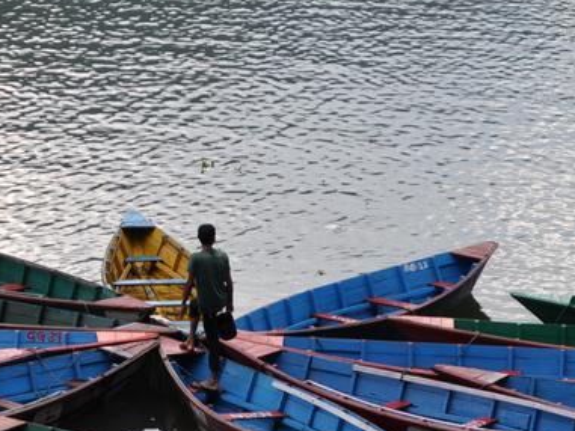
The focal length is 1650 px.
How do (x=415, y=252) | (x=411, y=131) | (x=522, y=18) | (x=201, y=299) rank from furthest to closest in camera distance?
(x=522, y=18), (x=411, y=131), (x=415, y=252), (x=201, y=299)

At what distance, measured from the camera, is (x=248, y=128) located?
45.7 m

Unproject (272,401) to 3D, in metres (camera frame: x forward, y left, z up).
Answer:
(29.23, 0.27, -3.31)

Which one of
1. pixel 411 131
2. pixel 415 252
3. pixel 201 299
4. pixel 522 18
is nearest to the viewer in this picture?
pixel 201 299

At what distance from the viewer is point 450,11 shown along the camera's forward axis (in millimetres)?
56403

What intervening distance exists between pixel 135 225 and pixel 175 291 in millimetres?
2137

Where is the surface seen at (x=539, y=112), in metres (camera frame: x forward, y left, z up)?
(47.53, -7.21, 2.96)

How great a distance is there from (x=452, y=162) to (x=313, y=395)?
16.1m

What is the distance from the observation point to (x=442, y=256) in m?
34.6

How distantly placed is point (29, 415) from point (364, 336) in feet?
24.0

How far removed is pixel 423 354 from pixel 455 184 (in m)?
11.8

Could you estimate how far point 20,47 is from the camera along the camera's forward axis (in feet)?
169

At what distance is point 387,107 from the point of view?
156 ft

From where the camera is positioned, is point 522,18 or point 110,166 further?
point 522,18

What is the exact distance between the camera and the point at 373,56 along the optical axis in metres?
51.7

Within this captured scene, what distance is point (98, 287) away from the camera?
32.7 m

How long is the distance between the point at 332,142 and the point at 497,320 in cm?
1122

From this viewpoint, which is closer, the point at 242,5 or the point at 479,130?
the point at 479,130

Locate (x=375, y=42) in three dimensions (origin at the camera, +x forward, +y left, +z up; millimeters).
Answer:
(52991, -2800, 5542)

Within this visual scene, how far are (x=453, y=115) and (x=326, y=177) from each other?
6282 millimetres

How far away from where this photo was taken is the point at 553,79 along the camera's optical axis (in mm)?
50201

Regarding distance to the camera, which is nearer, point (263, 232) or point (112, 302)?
point (112, 302)

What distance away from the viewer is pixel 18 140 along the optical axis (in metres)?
44.2
